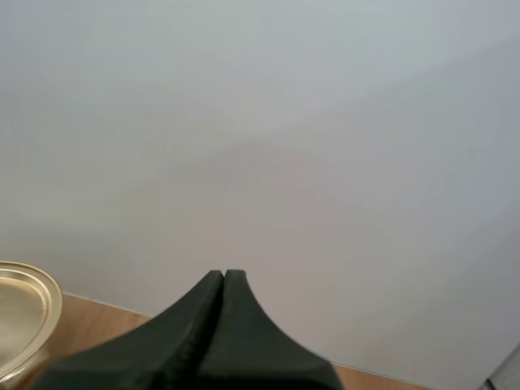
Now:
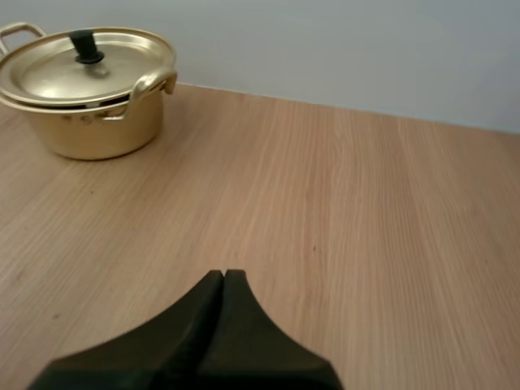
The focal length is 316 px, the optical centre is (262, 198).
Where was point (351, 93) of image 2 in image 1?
hidden
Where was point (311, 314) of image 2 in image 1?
out of view
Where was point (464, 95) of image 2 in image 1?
[327, 341]
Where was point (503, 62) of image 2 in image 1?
[352, 324]
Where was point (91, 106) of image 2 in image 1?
out of view
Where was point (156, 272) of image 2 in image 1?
out of view
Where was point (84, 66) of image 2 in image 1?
out of view
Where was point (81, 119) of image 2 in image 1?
out of view
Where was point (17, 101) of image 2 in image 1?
out of view
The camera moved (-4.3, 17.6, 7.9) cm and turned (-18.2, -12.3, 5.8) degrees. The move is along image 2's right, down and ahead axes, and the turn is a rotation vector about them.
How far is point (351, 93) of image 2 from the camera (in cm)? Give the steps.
Match in image 1: hidden, so can't triangulate
Estimated depth: about 41.9 cm
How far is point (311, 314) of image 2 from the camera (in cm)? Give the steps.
Match in image 1: out of view, so can't triangulate
Estimated depth: about 22.3 cm
